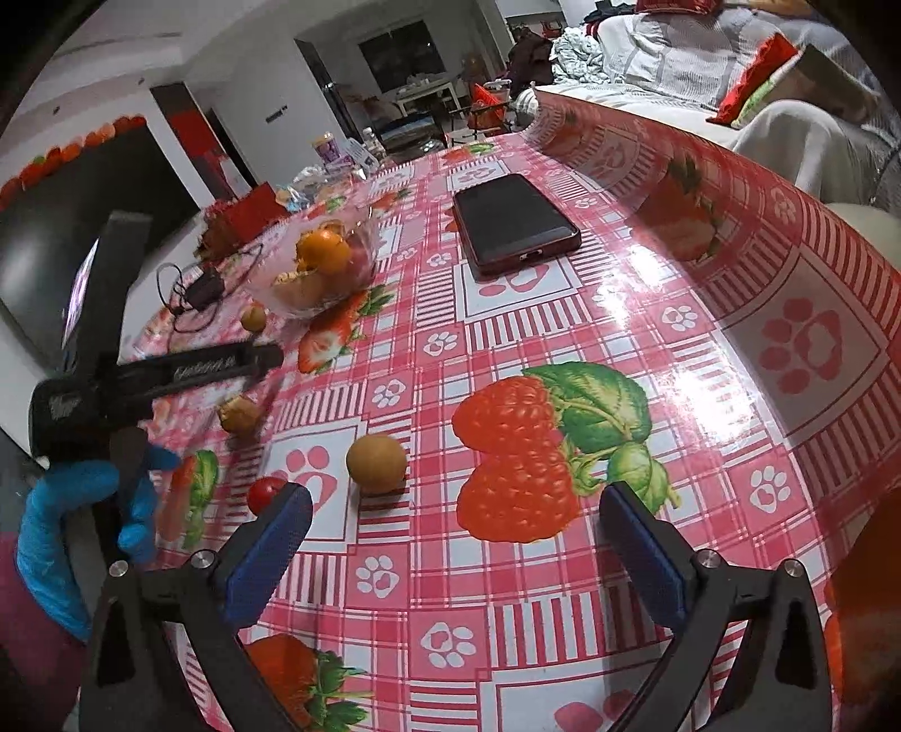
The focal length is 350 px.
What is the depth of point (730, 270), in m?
0.134
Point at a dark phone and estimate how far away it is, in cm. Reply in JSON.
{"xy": [508, 222], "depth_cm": 23.7}
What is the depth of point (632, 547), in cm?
8.1
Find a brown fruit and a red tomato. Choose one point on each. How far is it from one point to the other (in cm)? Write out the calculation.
Brown fruit: at (377, 458), depth: about 13.1 cm
Red tomato: at (261, 494), depth: about 13.6 cm
Difference across the image: about 6.2 cm
Depth difference = 13.6 - 13.1 = 0.5 cm
Distance = sqrt(difference across the image^2 + depth difference^2) = sqrt(6.2^2 + 0.5^2) = 6.2 cm
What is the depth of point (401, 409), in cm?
17.1
